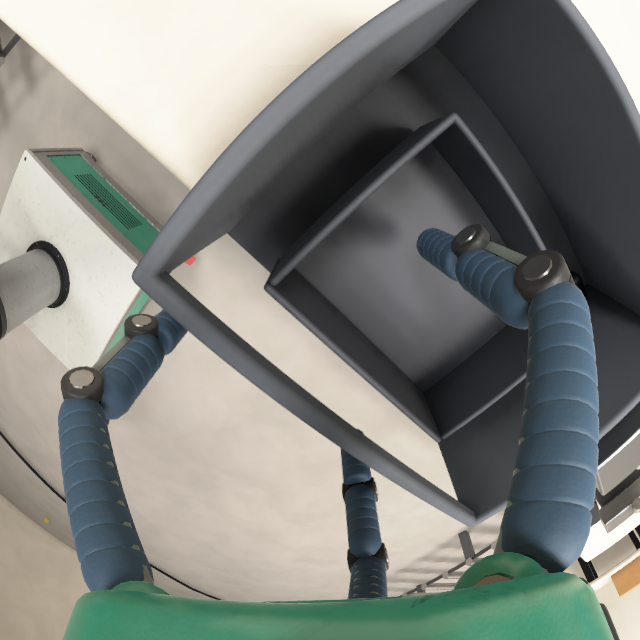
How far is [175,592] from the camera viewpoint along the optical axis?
8.412ft

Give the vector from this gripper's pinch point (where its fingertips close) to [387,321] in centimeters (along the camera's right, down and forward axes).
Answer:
(4.0, -0.9, 3.0)

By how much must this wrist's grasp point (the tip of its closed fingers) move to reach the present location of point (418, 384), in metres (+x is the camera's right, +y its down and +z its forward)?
(0.067, 0.035, 0.051)

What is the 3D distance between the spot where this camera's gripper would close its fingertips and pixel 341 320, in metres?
0.025

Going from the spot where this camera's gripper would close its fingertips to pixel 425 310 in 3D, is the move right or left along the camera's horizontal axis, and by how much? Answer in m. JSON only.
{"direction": "right", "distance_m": 0.063}

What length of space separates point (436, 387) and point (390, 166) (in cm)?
15.4

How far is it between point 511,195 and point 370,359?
0.369 feet

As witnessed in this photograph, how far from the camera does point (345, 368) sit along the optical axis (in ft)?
3.806

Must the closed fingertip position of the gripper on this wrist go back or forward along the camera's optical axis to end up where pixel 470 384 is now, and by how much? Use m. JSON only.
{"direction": "forward", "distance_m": 0.023}

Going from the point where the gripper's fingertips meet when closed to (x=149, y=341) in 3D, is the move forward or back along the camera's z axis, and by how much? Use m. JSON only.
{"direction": "back", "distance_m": 0.057}

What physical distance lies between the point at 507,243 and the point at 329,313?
0.379ft

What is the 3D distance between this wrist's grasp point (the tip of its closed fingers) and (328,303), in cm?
3.1

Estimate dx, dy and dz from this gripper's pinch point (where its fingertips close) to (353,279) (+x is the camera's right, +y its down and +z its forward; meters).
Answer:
(0.018, -0.033, 0.019)

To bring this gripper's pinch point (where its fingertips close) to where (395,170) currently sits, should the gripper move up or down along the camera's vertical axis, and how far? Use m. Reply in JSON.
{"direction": "up", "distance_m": 0.070}

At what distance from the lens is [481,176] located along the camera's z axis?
13.1cm

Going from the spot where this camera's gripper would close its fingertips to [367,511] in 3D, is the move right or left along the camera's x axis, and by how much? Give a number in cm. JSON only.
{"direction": "right", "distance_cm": 2.1}

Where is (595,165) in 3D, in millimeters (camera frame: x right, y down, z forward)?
(131, -73, 103)

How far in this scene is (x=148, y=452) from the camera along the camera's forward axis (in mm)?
1398

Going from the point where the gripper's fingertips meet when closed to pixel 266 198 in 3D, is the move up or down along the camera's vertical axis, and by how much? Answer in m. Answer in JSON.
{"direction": "up", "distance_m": 0.080}

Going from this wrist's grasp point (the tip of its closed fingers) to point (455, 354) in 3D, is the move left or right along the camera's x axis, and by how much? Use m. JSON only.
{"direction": "right", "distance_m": 0.090}
